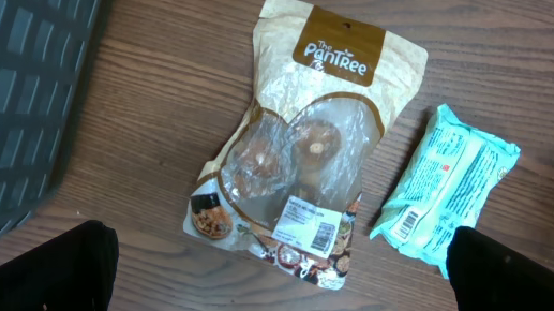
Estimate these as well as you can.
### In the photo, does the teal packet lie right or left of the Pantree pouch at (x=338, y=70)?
Right

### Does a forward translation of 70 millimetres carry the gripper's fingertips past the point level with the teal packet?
No

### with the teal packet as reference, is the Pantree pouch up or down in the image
Up

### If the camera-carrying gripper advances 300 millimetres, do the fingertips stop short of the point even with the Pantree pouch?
No

